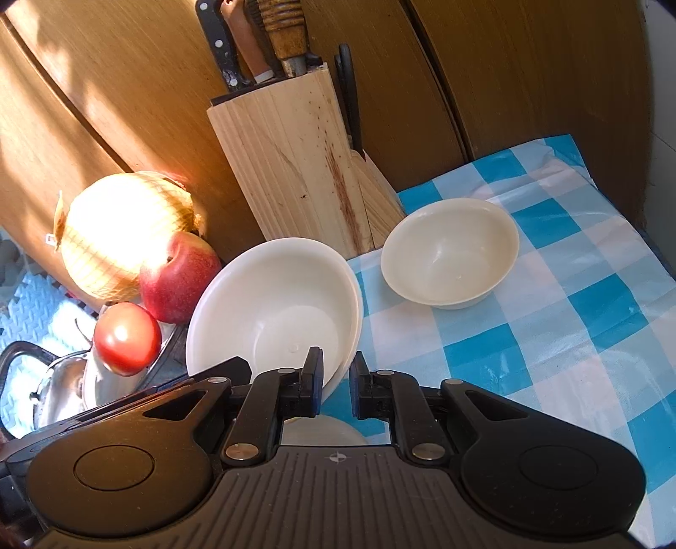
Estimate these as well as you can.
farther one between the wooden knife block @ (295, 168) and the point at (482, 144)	the point at (482, 144)
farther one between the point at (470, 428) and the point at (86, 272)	the point at (86, 272)
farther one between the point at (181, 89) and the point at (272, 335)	the point at (181, 89)
